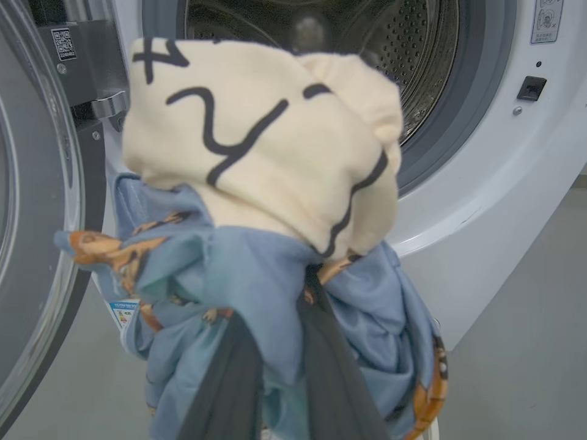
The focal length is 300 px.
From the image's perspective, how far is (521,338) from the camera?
22.43 inches

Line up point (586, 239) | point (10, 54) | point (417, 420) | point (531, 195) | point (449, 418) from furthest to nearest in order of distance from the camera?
point (586, 239) > point (449, 418) > point (531, 195) > point (10, 54) > point (417, 420)

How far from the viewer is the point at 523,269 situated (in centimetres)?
72.7

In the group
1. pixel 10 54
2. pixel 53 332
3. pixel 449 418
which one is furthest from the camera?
pixel 449 418

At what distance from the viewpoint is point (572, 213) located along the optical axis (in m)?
0.978

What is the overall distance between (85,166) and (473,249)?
0.416 metres

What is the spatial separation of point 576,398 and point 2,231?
2.539 ft

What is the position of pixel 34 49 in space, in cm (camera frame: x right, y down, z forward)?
(-15.4, -10.1, 16.9)

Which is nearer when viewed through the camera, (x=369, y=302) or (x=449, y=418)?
(x=369, y=302)

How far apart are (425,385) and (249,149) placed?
0.092m

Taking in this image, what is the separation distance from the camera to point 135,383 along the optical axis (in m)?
0.456

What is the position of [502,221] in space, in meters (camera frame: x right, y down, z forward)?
(0.240, 0.002, 0.343)

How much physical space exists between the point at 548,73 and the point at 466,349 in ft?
1.541

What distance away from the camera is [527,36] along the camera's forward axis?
24.4 cm

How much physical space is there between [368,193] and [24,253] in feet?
0.740

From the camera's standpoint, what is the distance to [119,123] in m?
0.271

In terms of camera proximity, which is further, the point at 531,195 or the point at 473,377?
the point at 473,377

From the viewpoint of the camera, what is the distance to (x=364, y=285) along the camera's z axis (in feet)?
0.324

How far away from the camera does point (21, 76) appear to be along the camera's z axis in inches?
6.47

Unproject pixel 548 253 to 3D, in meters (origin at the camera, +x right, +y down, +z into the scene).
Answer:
(0.677, 0.091, 0.787)

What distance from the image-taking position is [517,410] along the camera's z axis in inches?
18.10

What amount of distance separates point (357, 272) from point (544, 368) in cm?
64.8

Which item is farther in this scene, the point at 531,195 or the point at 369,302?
the point at 531,195
